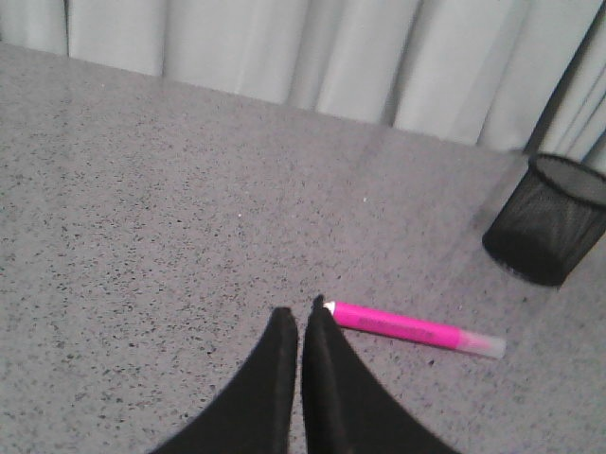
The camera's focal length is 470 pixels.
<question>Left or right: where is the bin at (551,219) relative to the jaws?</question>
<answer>right</answer>
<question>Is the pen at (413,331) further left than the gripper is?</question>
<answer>no</answer>
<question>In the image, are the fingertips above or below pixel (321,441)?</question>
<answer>above</answer>
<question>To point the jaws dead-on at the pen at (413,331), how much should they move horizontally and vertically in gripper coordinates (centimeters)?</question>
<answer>right: 7.9 / down: 12.3</answer>
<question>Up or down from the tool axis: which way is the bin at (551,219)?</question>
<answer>down</answer>
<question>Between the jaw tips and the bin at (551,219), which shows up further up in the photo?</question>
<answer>the bin at (551,219)</answer>
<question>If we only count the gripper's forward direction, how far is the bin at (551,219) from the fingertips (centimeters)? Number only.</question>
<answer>26.8</answer>
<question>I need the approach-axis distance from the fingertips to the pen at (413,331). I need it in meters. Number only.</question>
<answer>0.177</answer>
